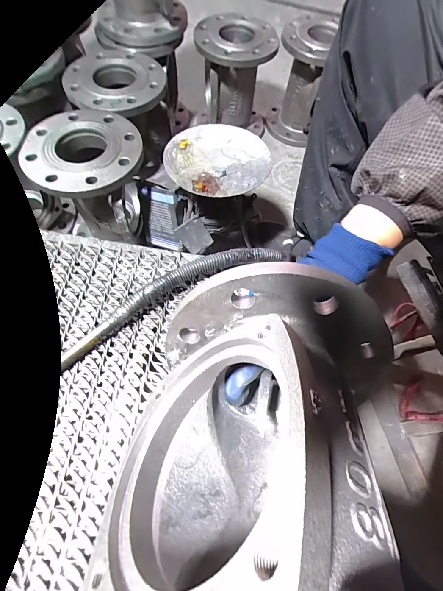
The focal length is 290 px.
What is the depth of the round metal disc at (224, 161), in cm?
46.2
